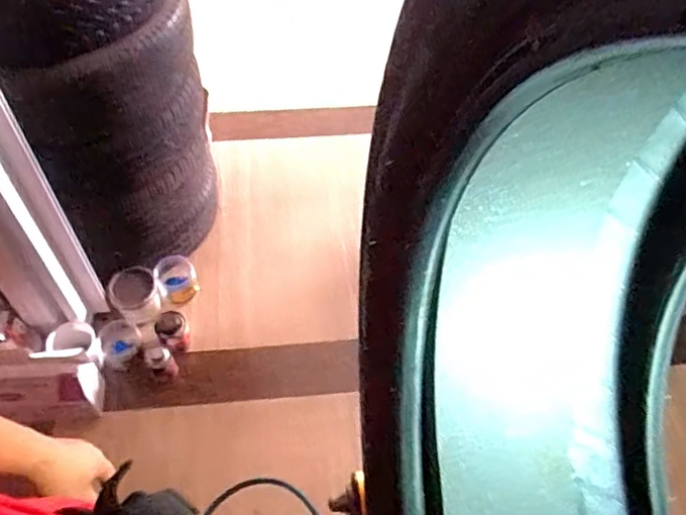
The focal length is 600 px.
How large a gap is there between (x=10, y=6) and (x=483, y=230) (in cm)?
96.6

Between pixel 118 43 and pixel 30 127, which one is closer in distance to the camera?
pixel 118 43

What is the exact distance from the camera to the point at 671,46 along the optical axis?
37.6cm

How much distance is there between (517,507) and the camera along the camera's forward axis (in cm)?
58.0

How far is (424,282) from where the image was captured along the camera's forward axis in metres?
0.43

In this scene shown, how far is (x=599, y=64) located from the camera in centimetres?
38.0

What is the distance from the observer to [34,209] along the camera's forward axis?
1275 mm

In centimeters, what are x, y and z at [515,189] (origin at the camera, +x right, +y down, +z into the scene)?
(13.0, -5.2, 46.2)

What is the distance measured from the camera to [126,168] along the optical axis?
55.43 inches

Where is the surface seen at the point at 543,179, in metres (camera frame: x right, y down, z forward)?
(0.151, -0.059, 0.460)

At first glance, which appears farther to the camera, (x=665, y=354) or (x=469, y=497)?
(x=469, y=497)

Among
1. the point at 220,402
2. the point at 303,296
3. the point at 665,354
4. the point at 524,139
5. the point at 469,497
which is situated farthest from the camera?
the point at 303,296

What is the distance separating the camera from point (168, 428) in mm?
1496

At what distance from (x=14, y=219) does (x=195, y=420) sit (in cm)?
64.8

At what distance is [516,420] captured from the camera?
1.902 feet

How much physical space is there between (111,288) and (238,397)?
43.6cm

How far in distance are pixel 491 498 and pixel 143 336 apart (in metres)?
1.19

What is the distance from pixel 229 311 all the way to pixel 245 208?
347 millimetres

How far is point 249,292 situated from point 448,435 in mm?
1292

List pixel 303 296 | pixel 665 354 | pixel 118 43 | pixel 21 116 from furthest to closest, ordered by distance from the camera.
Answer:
pixel 303 296 > pixel 21 116 > pixel 118 43 > pixel 665 354

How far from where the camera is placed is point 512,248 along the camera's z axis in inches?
20.14

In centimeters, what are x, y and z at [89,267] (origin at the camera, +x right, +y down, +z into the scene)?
(-63.5, 2.4, 147.9)

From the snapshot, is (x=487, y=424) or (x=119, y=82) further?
(x=119, y=82)
